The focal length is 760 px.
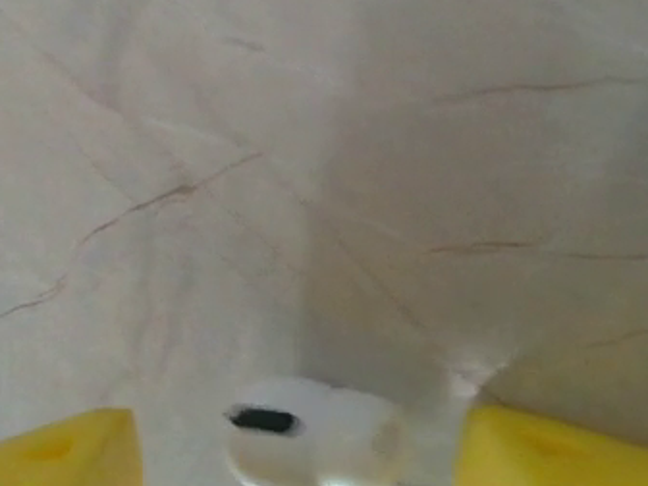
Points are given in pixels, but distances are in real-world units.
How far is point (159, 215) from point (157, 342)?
0.022m

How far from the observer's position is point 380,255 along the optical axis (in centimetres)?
9.2

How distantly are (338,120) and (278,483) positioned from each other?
45 mm

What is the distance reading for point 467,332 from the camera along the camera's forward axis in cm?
9.0

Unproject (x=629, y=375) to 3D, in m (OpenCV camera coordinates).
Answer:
(0.032, 0.014, 0.083)

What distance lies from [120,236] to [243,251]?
2.3 cm

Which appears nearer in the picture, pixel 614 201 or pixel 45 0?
pixel 614 201

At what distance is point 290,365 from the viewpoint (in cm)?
10.6

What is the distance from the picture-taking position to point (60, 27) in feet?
0.335

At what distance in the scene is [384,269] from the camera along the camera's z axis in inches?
3.63

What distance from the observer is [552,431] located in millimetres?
85

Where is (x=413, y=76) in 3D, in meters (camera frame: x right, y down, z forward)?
(0.010, -0.018, 0.080)

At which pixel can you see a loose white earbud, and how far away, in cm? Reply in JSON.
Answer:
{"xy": [307, 448], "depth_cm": 9.4}

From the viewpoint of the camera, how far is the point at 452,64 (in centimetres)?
7.8

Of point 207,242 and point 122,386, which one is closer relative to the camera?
point 207,242

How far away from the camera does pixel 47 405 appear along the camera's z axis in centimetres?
14.1

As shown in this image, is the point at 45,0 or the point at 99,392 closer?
the point at 45,0

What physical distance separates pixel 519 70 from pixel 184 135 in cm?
4.5
